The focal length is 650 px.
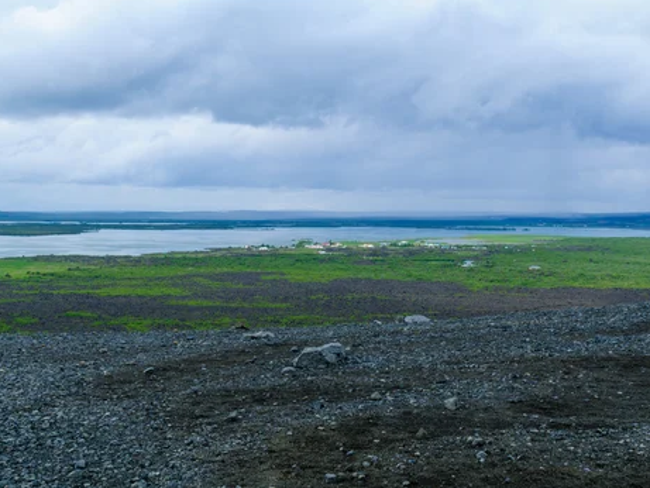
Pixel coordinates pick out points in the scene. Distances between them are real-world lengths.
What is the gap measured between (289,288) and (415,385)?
1653 inches

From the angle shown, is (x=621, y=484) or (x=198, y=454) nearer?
(x=621, y=484)

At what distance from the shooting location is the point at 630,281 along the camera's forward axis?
64.1 meters

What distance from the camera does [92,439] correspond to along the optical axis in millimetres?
13699

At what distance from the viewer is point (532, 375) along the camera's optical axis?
17.1 meters

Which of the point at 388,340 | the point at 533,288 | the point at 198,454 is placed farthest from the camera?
the point at 533,288

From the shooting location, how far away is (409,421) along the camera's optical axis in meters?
13.7

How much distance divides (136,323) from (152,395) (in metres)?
23.0

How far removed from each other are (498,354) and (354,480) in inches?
413

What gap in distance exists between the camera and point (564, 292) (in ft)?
181

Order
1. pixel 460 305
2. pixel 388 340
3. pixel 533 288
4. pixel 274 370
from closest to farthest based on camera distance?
pixel 274 370 → pixel 388 340 → pixel 460 305 → pixel 533 288

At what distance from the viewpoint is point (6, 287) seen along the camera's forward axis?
57.9m

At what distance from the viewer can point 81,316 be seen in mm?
41537

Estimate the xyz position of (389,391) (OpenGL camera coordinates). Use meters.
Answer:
(1.66, -3.77, -16.53)

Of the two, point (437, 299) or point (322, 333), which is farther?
point (437, 299)

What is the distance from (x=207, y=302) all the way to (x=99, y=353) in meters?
25.5

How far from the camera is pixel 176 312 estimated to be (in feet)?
145

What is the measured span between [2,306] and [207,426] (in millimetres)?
36689

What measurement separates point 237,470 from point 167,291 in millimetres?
46397

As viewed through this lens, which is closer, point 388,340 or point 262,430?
point 262,430

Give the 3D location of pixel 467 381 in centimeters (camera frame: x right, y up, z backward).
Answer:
(376, -363, -1697)

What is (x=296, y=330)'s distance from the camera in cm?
2854

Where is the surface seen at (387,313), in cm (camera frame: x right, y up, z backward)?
(420, -473, -4370)
